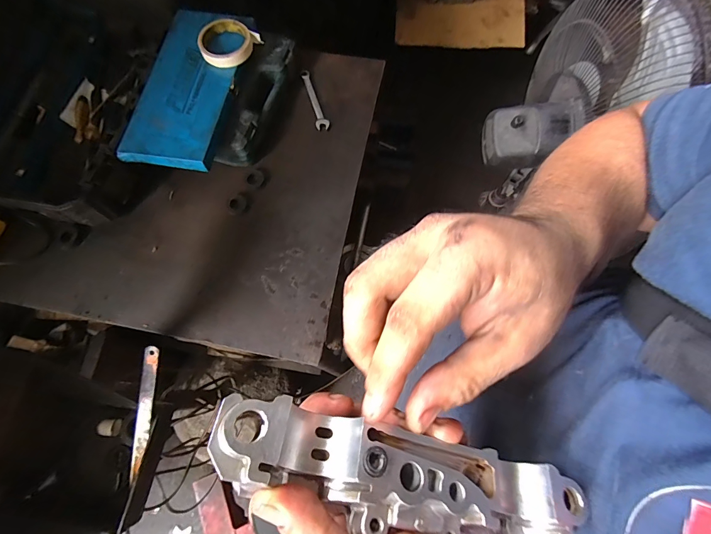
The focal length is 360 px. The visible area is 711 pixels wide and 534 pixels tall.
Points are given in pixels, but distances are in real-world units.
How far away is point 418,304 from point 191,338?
0.53m

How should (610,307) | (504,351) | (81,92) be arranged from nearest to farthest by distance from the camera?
(504,351) → (610,307) → (81,92)

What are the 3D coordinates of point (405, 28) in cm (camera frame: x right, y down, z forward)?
(21.6, -103.0, 153.8)

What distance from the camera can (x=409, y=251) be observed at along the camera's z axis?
15.7 centimetres

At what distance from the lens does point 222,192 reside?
0.65 metres

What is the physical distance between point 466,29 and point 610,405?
1.78m

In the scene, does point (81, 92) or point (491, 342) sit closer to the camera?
point (491, 342)

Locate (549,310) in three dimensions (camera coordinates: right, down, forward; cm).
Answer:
(8.6, 1.9, 15.7)

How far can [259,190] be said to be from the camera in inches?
25.51

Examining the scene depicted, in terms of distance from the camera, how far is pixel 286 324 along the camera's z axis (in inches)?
22.58

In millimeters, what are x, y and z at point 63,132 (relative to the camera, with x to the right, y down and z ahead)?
(-548, -252, 668)

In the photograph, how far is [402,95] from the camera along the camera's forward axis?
1.51 meters

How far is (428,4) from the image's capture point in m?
1.55

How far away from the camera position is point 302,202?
2.119ft

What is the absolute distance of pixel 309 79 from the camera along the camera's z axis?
0.72 metres

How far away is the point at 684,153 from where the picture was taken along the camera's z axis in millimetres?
240

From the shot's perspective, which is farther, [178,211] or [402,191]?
[402,191]

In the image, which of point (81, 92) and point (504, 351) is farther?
point (81, 92)

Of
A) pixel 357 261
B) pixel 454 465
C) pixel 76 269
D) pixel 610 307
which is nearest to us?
pixel 454 465

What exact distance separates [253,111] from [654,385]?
688 millimetres

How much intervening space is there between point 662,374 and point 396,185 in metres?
1.22

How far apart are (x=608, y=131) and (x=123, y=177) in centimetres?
67.9

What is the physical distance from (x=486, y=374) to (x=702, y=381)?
0.11 m
